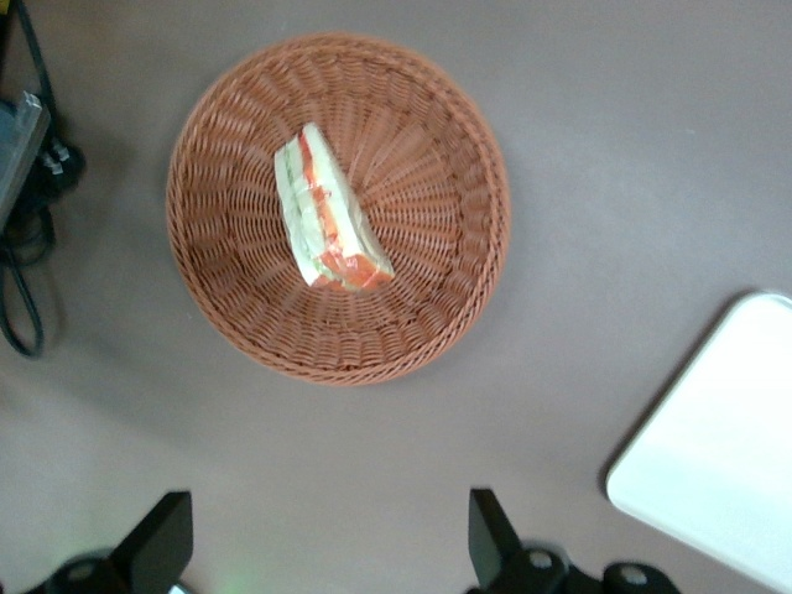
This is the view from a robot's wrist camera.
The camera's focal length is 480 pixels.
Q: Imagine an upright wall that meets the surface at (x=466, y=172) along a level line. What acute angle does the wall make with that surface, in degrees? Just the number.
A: 28
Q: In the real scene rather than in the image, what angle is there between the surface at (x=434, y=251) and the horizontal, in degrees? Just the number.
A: 3
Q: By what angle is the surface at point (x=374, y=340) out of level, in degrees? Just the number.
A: 45
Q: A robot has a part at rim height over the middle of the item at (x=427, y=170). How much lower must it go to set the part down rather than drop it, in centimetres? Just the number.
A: 4.7
